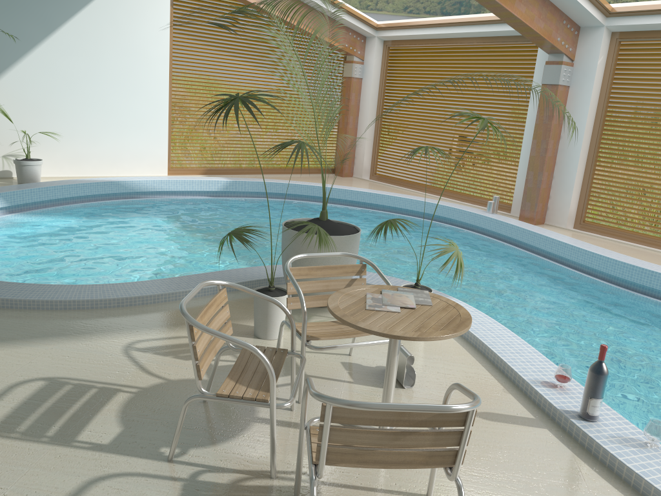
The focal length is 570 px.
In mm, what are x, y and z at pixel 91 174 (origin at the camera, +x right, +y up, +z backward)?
(-4178, 1291, -10000)

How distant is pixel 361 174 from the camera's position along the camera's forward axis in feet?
42.5

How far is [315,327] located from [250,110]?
1350mm

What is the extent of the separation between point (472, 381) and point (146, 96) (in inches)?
337

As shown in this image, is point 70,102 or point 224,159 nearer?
point 70,102

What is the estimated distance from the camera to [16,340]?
3.70m

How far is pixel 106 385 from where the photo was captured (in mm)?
3238

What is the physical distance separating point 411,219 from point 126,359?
7224 mm

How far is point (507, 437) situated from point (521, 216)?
6877mm

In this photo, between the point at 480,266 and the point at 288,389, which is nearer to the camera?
the point at 288,389

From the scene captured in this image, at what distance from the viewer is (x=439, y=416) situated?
6.46 ft

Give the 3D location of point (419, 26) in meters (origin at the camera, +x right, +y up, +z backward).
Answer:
(1.73, 4.29, -11.08)

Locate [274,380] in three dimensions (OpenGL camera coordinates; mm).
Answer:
(-243, -568, -2463)

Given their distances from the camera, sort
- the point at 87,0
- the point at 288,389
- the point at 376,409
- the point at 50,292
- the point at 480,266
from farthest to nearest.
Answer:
the point at 87,0, the point at 480,266, the point at 50,292, the point at 288,389, the point at 376,409

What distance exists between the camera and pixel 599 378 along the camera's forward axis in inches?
122

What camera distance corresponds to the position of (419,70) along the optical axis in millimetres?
11919

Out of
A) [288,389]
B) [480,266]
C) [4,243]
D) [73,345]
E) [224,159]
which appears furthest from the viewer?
[224,159]

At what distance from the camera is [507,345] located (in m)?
4.10

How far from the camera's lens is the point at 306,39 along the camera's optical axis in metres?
12.5

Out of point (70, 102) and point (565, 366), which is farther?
point (70, 102)

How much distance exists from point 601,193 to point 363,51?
236 inches

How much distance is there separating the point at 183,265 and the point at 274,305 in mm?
2775

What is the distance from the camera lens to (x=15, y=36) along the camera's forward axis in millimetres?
8819
